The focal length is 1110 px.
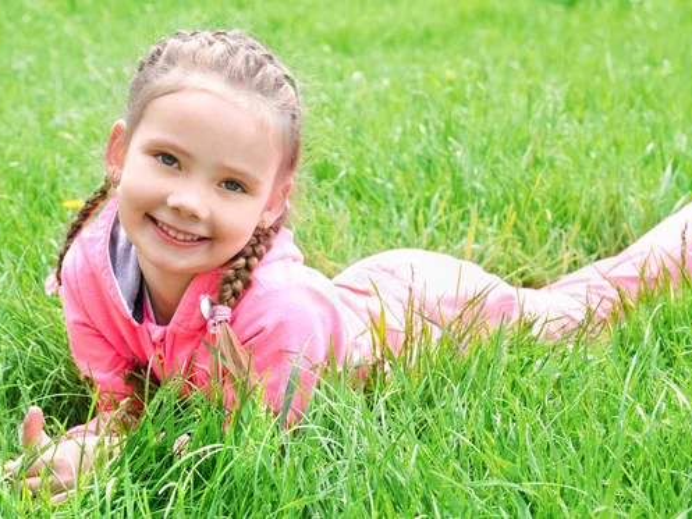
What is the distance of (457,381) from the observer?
2.22 m

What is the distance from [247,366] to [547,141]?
1.95 metres

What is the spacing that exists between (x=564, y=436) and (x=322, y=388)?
1.56 ft

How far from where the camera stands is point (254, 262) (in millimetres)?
2287

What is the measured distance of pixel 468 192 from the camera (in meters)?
3.47

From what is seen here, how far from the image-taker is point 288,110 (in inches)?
89.9

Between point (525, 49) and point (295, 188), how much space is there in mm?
3581

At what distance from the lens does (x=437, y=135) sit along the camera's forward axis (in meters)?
3.90

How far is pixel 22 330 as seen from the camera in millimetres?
2556

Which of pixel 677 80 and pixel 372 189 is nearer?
pixel 372 189

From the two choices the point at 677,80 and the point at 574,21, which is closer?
the point at 677,80

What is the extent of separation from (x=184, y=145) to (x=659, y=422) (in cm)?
103

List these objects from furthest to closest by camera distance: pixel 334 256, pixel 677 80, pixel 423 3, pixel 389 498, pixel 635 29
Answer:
pixel 423 3, pixel 635 29, pixel 677 80, pixel 334 256, pixel 389 498

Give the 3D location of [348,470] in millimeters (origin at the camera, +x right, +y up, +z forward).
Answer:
(5, -363, 1912)

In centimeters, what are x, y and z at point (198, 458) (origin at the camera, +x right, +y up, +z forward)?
(-27, -36, 201)

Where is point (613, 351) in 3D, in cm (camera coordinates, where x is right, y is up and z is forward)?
(56, -19, 234)

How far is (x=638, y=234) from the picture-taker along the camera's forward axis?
3.34 m

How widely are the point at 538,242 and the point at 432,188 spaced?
1.35ft

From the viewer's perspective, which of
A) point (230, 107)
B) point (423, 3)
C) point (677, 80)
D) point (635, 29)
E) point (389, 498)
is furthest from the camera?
point (423, 3)

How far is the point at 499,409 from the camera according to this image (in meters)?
2.08

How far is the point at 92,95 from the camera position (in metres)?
4.98

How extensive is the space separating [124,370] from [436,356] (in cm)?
71

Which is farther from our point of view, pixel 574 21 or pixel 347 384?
pixel 574 21
